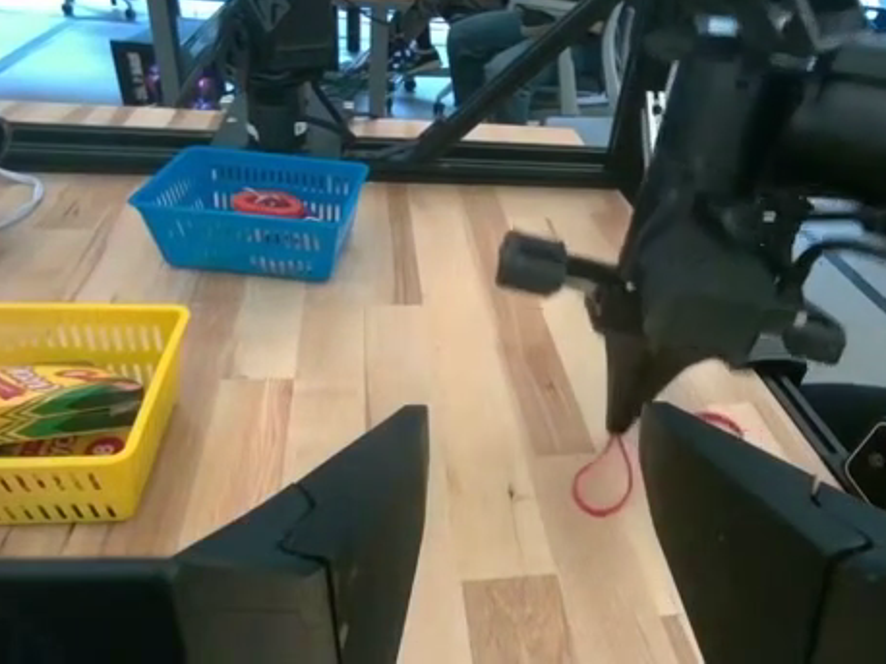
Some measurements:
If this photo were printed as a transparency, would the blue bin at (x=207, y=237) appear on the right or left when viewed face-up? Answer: Left
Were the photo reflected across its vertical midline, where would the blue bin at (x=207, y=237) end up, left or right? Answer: Right
